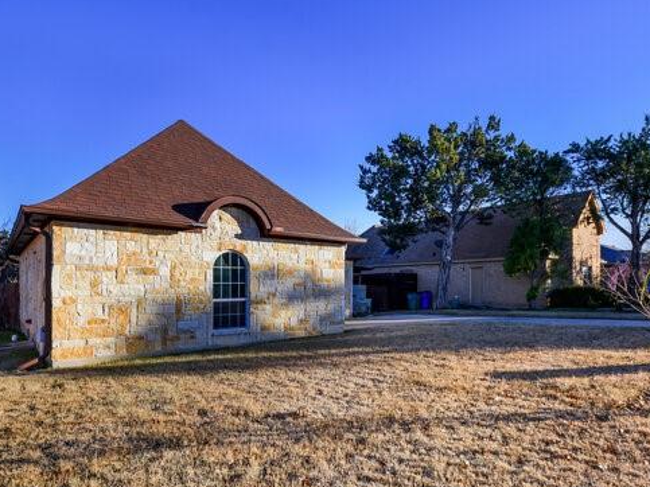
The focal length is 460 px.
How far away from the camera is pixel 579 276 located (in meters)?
25.3

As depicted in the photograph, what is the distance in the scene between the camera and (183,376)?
7782mm

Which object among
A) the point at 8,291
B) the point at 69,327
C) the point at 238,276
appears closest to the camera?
the point at 69,327

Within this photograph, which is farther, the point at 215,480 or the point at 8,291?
the point at 8,291

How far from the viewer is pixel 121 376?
310 inches

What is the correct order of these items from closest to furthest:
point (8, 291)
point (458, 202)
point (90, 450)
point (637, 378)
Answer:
point (90, 450), point (637, 378), point (8, 291), point (458, 202)

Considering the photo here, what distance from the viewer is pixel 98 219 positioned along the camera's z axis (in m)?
9.17

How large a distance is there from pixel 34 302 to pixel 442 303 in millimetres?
19765

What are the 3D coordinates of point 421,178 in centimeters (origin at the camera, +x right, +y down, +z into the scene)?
(507, -339, 2393)

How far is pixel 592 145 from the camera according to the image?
24392 mm

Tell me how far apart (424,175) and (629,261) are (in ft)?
39.9

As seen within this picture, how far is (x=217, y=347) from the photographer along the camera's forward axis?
35.9 feet

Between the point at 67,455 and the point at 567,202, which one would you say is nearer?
the point at 67,455

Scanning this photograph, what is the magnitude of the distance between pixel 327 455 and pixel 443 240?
25422 millimetres

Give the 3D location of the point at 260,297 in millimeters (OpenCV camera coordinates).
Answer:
(-1676, 1426, 11790)

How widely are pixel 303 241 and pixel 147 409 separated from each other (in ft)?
24.9

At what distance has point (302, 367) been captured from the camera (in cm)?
840

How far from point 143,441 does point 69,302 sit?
5406mm

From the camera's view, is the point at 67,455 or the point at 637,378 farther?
the point at 637,378

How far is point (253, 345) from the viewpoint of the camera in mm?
11394

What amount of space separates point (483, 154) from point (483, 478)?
73.1 feet

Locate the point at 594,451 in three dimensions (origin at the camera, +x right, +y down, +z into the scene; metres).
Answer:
(2.58, 2.00, 4.25)

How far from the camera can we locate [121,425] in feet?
16.7
